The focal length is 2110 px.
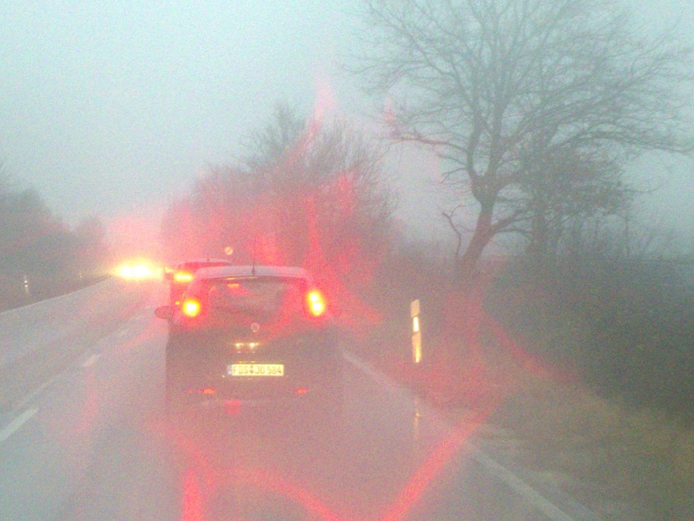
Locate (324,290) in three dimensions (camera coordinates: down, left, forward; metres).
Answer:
(0.26, 0.20, 18.84)

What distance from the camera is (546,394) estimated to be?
22538 millimetres

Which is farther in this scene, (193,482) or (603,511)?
(193,482)

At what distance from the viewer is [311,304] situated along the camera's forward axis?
18517 millimetres

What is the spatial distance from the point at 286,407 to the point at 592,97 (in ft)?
113

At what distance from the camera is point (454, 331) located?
29.1m

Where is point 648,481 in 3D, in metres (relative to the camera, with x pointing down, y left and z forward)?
(1.45, -2.00, 14.06)

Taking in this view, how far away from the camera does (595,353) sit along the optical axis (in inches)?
1274

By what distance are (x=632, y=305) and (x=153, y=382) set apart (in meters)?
15.2

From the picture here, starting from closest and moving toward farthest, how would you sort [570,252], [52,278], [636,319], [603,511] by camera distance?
[603,511], [636,319], [570,252], [52,278]

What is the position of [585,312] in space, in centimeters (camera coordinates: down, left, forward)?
(92, -421, 3748)

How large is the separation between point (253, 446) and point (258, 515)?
601 millimetres

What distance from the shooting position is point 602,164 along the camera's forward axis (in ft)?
166

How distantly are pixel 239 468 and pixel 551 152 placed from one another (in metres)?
34.1

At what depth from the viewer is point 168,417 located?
61.2 feet

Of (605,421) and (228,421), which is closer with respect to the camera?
(605,421)

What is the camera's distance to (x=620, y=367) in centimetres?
3102

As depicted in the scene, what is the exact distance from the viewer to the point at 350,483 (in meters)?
18.5

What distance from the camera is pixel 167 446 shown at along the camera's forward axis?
18.4m

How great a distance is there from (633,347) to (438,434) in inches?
173

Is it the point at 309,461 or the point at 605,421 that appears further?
the point at 309,461

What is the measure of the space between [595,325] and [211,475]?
48.4 ft

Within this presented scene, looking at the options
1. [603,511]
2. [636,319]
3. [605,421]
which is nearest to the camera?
[603,511]
